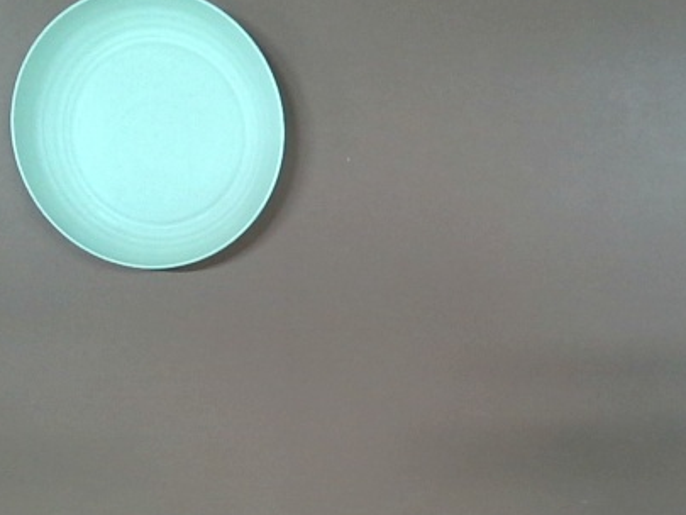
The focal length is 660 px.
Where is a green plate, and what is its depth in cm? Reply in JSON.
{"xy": [146, 121], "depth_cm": 55.6}
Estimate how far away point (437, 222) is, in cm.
56.8
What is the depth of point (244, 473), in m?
0.61
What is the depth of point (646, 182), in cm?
55.9
